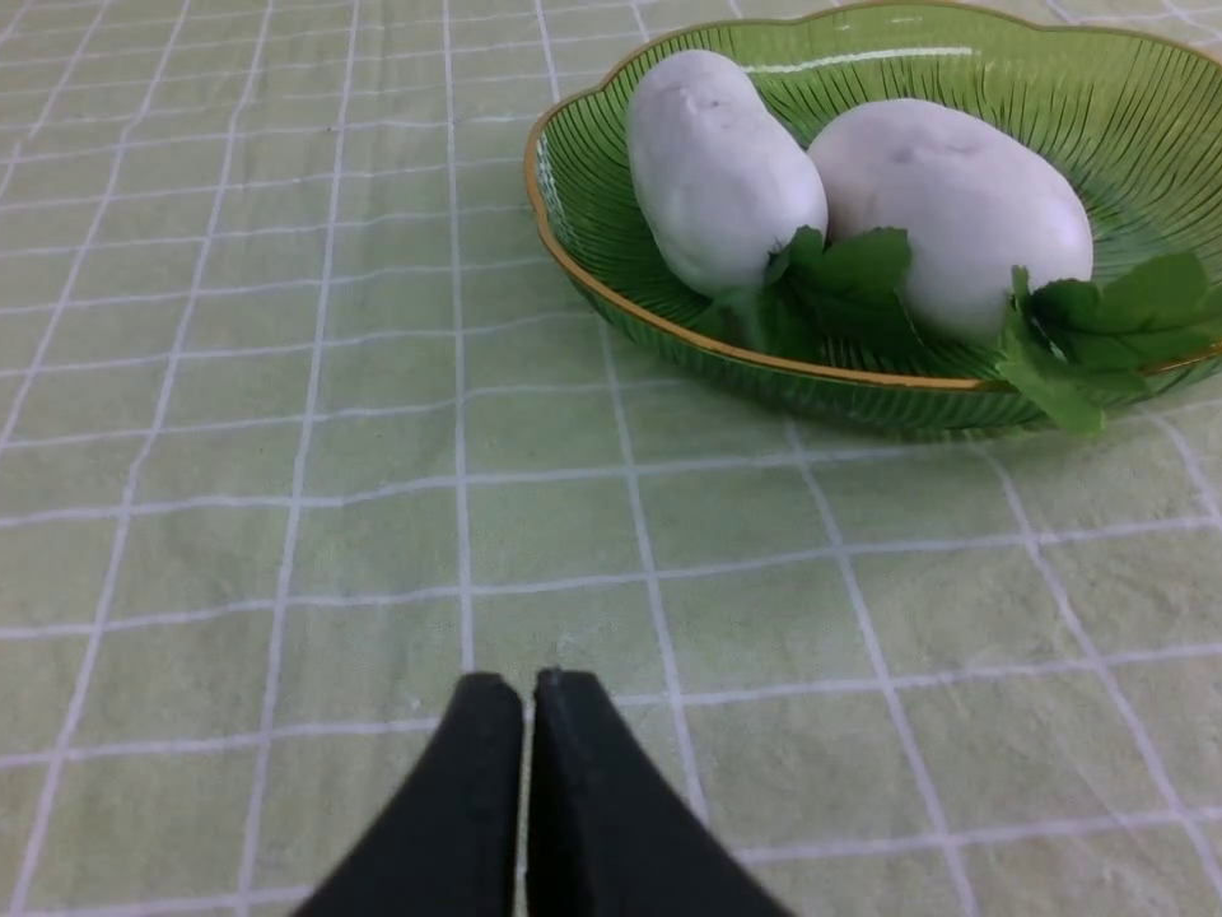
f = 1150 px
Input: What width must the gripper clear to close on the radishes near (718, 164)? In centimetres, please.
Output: 4.9 cm.
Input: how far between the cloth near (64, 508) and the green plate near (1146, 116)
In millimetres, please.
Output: 380 mm.
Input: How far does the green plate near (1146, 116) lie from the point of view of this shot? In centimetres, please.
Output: 40.1 cm.
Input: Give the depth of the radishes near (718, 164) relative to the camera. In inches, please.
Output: 13.4 in.
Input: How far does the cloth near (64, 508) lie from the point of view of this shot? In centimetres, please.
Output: 32.7 cm.
